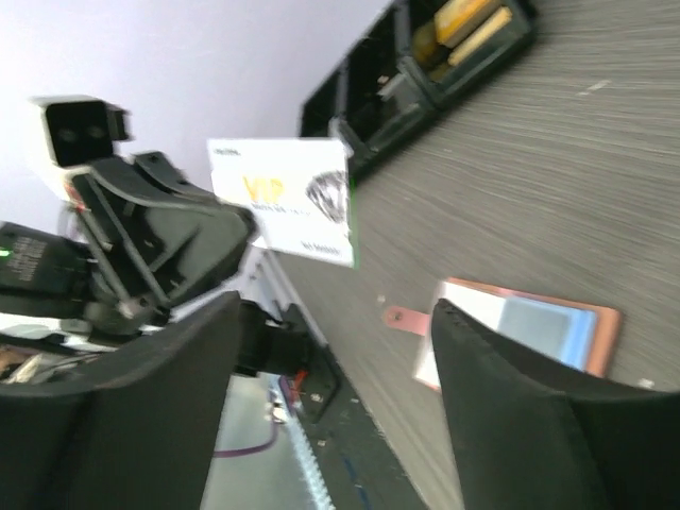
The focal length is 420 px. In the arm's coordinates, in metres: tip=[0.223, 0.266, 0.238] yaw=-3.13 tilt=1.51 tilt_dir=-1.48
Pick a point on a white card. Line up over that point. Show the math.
White card: pixel (291, 181)
Where the gripper would land: (617, 404)
Error right in the picture ≈ -0.014 m
Error up in the picture ≈ 0.063 m
Picture right, in the arm's axes = (cos(yaw), sin(yaw)) = (cos(-3.13), sin(-3.13)) = (-1.000, -0.012)
Picture up, in the arm's axes = (-sin(yaw), cos(yaw)) = (0.012, -1.000)
Move = error right × picture right + error up × picture up = -0.014 × (-1.000, -0.012) + 0.063 × (0.012, -1.000) = (0.015, -0.063) m
New position = tip + move = (0.223, 0.266) + (0.015, -0.063) = (0.238, 0.203) m
Distance to move = √(0.015² + (-0.063)²) = 0.065 m
Lined up to begin with (within 0.02 m)? 0.065 ≥ 0.02, so no
